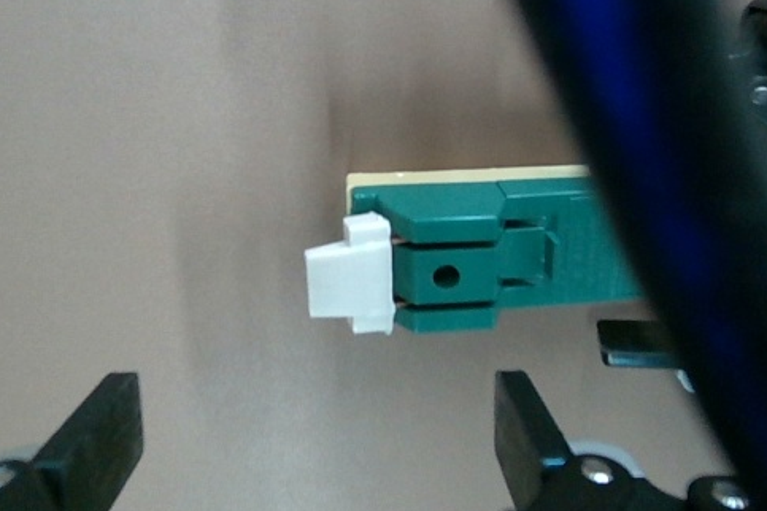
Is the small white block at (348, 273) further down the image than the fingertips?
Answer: No.
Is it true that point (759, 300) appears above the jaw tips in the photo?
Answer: Yes.
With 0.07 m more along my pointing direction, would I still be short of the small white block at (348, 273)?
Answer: No.
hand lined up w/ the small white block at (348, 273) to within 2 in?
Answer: Yes.
